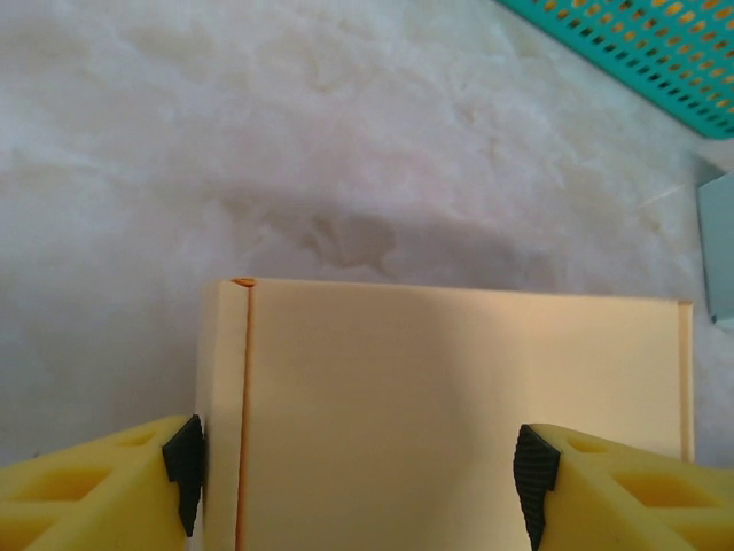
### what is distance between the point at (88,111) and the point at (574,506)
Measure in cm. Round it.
19

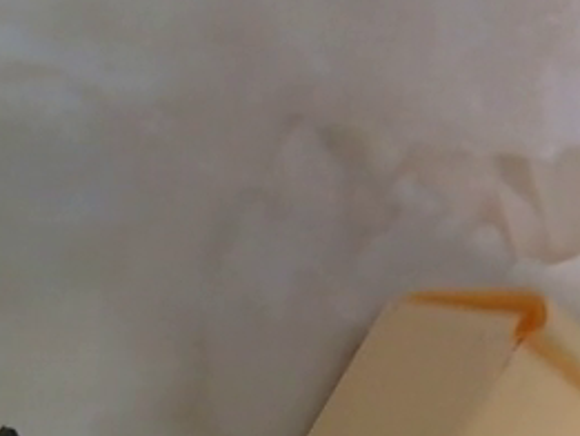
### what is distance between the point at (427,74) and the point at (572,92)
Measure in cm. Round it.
4

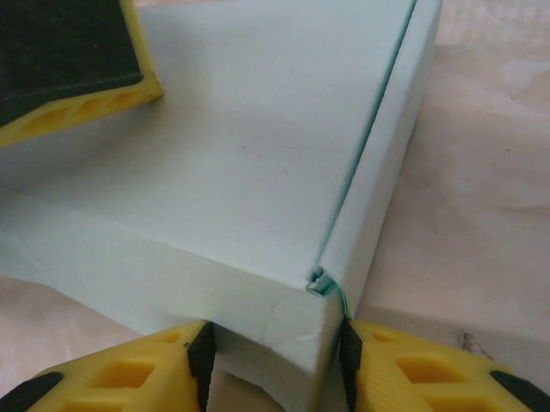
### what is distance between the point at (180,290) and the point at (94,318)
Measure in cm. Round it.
6

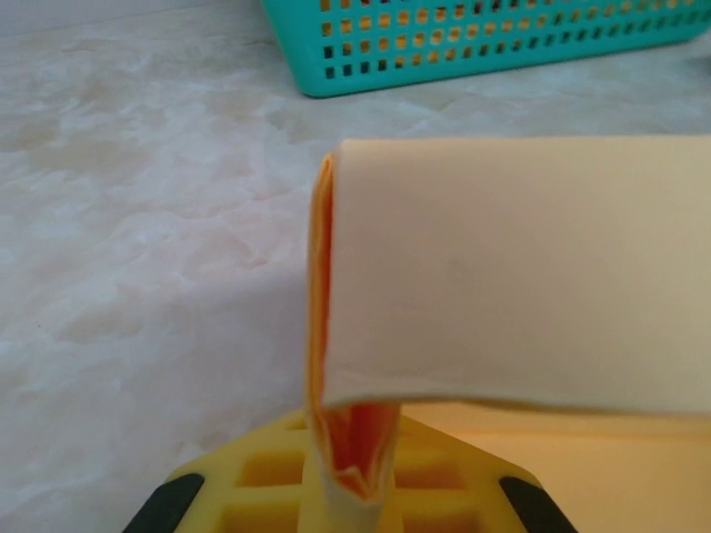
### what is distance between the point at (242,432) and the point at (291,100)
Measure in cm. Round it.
21

